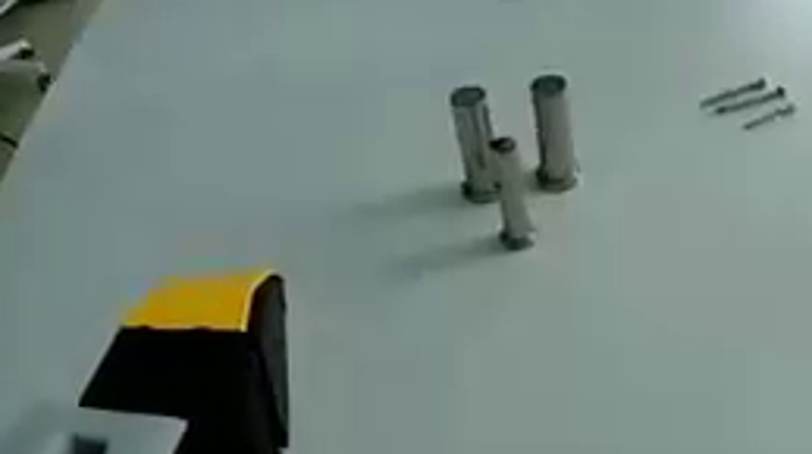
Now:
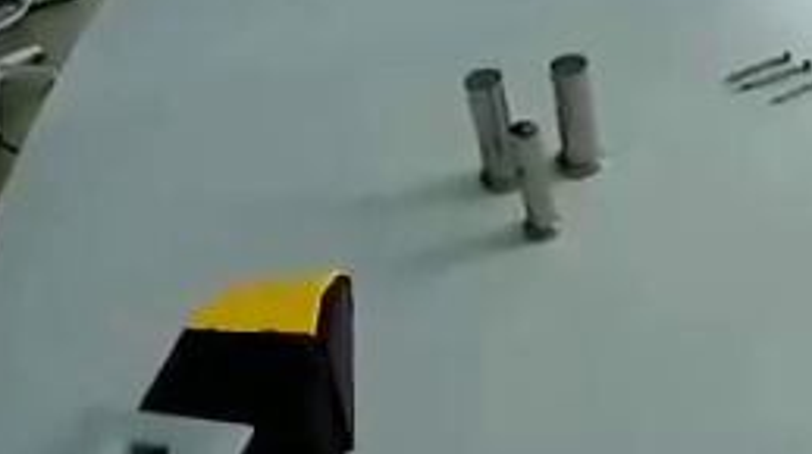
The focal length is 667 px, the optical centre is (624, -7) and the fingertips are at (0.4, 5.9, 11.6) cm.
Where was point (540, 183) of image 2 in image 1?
[517, 196]
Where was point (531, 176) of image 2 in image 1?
[508, 190]
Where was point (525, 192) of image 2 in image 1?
[502, 204]
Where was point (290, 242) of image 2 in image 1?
[270, 244]
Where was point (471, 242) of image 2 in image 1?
[451, 250]
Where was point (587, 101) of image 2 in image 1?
[565, 120]
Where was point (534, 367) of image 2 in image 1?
[507, 369]
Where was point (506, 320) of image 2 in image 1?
[482, 324]
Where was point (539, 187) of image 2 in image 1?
[515, 200]
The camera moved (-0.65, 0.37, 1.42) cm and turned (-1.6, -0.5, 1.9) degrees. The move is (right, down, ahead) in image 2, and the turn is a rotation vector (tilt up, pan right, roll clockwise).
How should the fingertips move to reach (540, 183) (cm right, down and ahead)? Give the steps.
Same point in image 1: (517, 196)
Lens distortion: small
Corrected for the turn = (517, 196) rotated by (1.6, 0.5, -1.9) degrees = (530, 179)
Disparity in x = 530 - 540 = -10 px
Pixels from centre = 530 - 624 = -94 px
Depth = (focal length × move right - pixels from centre × move ahead) / disparity = (667 × (-0.65) - (-94) × 1.42) / (-10) = (-433.55 - (-133.48)) / (-10) = -300.07 / (-10) = 30.0 cm
Right of the camera ≈ -3.9 cm
Down from the camera ≈ 8.9 cm
Offset = (right, down, depth) - fingertips = (-3.9, 8.9, 30.0) - (0.4, 5.9, 11.6) = (-4.3, 3.0, 18.4) cm
If I closed now, would that point be between the fingertips? no
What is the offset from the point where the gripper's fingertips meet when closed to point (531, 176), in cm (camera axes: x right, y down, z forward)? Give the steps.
Same point in image 1: (508, 190)
Lens distortion: small
Corrected for the turn = (508, 190) rotated by (1.6, 0.5, -1.9) degrees = (521, 173)
Disparity in x = 521 - 531 = -10 px
Pixels from centre = 521 - 624 = -103 px
Depth = (focal length × move right - pixels from centre × move ahead) / disparity = (667 × (-0.65) - (-103) × 1.42) / (-10) = (-433.55 - (-146.26)) / (-10) = -287.29 / (-10) = 28.7 cm
Right of the camera ≈ -4.2 cm
Down from the camera ≈ 8.2 cm
Offset = (right, down, depth) - fingertips = (-4.2, 8.2, 28.7) - (0.4, 5.9, 11.6) = (-4.6, 2.3, 17.1) cm
If I closed now, would that point be between the fingertips? no
